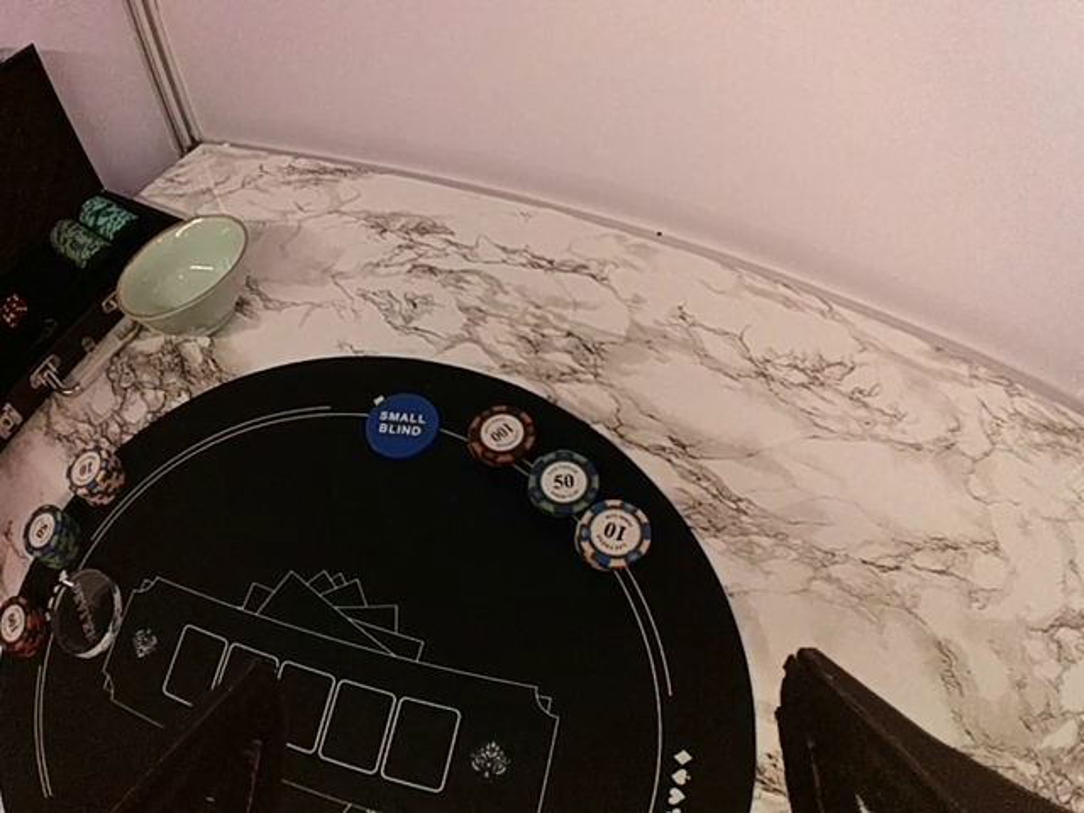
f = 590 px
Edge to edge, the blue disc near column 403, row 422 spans 4.8 cm.
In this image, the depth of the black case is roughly 46.8 cm.
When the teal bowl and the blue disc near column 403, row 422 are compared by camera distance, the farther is the teal bowl.
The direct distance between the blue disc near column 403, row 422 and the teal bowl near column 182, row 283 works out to 24.8 cm.
